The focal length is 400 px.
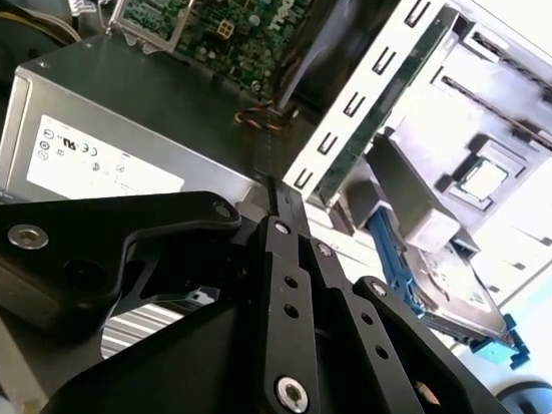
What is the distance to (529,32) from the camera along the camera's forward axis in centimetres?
32.9

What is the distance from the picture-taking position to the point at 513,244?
1.460 ft

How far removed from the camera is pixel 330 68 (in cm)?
19.0

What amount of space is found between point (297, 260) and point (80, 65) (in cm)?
18.7

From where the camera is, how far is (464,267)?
14.46 inches

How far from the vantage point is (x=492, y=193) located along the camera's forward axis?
0.395 m

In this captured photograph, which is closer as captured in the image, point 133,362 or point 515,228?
point 133,362

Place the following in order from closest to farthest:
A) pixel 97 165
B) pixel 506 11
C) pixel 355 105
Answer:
pixel 355 105, pixel 97 165, pixel 506 11

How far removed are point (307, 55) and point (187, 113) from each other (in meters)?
0.092

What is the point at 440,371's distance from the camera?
9.2 cm

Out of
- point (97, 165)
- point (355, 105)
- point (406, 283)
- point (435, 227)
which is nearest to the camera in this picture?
point (355, 105)

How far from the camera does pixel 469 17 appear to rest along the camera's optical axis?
0.319 meters

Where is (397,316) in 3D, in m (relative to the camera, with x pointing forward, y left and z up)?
(0.106, -0.032, -0.029)

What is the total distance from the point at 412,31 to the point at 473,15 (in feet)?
0.655

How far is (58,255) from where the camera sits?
0.069m

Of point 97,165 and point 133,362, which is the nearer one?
point 133,362

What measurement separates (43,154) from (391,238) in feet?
0.857

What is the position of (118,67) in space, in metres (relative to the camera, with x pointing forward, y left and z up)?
(0.246, 0.099, 0.088)

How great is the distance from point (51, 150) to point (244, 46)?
0.174 metres

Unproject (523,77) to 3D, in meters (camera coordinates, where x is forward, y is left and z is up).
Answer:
(0.342, -0.211, 0.110)

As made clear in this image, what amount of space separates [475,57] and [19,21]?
36.7cm

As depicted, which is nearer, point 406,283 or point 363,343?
point 363,343

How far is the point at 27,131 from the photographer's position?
7.90 inches
